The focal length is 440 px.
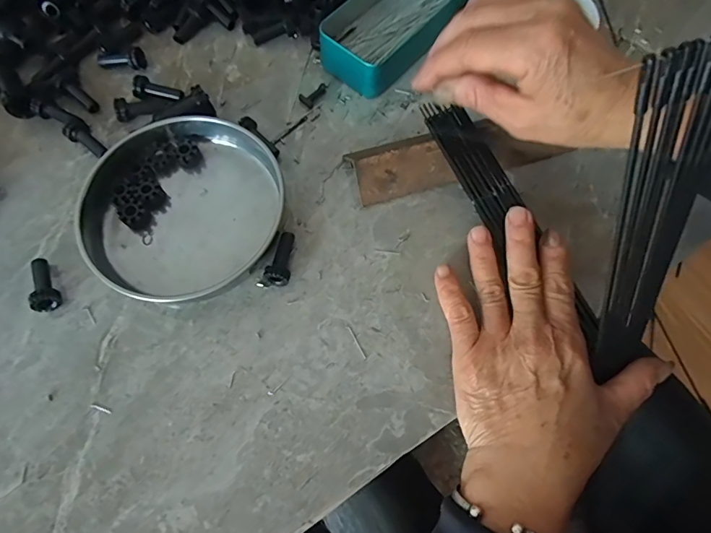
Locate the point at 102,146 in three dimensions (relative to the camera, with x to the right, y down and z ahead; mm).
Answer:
(-201, -96, 352)

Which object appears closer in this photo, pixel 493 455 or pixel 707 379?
pixel 493 455

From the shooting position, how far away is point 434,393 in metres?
0.285

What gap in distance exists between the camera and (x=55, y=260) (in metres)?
0.323

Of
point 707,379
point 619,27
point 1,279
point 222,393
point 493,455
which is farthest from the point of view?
point 707,379

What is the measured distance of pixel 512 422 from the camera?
24.9 cm

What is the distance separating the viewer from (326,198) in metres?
0.338

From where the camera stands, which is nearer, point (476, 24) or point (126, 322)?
point (476, 24)

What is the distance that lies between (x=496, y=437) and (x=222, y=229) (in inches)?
9.08

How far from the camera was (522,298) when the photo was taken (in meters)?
0.278

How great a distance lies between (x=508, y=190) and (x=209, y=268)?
0.219m

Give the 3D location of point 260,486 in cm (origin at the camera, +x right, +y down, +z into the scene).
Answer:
(-5.7, 13.2, 26.4)

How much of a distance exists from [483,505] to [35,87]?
1.454 feet

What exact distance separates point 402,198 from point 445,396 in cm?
14.6

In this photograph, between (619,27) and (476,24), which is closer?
(476,24)

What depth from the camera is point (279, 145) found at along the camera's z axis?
14.05 inches

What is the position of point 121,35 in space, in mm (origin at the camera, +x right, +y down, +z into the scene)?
(-207, -205, 392)

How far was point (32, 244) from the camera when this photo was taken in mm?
326

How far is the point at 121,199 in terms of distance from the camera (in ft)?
1.063

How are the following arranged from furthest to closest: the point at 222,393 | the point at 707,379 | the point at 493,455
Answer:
1. the point at 707,379
2. the point at 222,393
3. the point at 493,455

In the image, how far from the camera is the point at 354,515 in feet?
1.489

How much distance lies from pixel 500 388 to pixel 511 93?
0.172 metres
